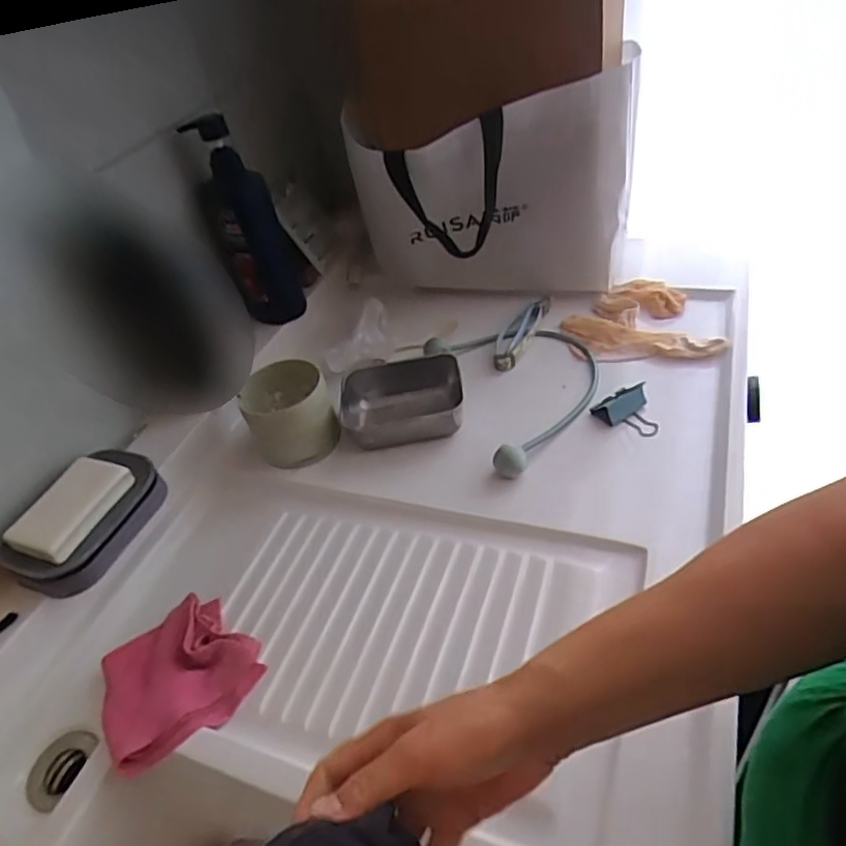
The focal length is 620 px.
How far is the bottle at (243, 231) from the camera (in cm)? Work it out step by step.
Edge pixels: (198, 117), (293, 320)
True size ≈ 28.2 cm
Size in pixels = √((293 - 198)² + (320 - 117)²) = 224 px
Distance from the camera = focal length × true size / size in pixels = 620 × 28.2 / 224 = 78.1 cm
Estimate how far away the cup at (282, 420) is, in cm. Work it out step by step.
Edge pixels: (271, 363), (313, 463)
True size ≈ 12.1 cm
Size in pixels = √((313 - 271)² + (463 - 363)²) = 108 px
Distance from the camera = focal length × true size / size in pixels = 620 × 12.1 / 108 = 69.5 cm
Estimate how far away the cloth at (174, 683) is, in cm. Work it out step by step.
Edge pixels: (109, 754), (259, 643)
True size ≈ 15.9 cm
Size in pixels = √((259 - 109)² + (754 - 643)²) = 187 px
Distance from the camera = focal length × true size / size in pixels = 620 × 15.9 / 187 = 52.7 cm
